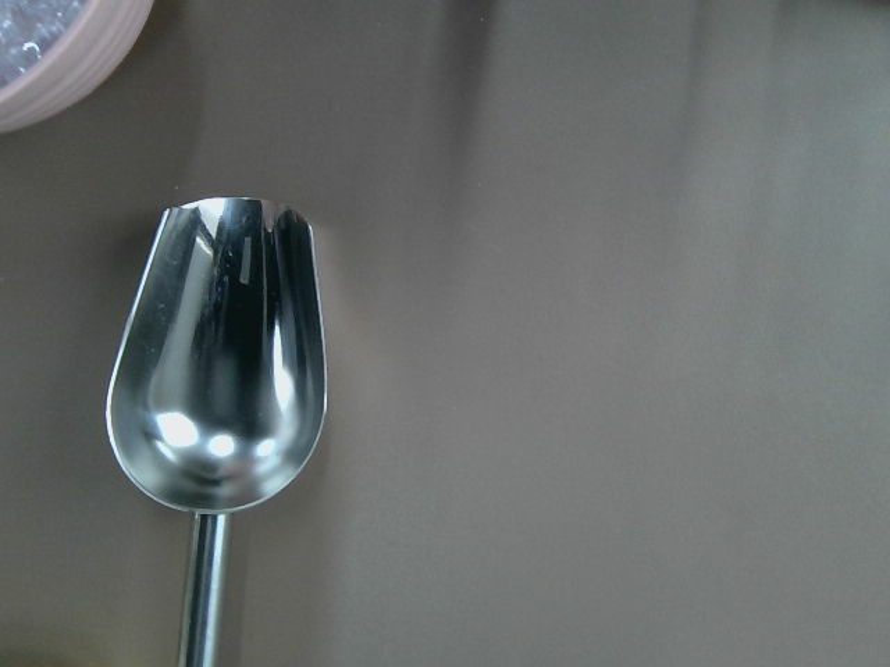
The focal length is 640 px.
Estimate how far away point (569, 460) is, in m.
0.33
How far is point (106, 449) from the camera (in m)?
0.33
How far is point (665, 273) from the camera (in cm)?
32.5
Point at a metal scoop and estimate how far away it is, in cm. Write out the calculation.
Location: (214, 413)
Opposite edges: (108, 402), (308, 456)
Size in pixels = sqrt((308 - 108)^2 + (456 - 402)^2) = 207 px
Physical size: about 9.2 cm
Depth = focal length * physical size / size in pixels = 640 * 9.2 / 207 = 28.4 cm
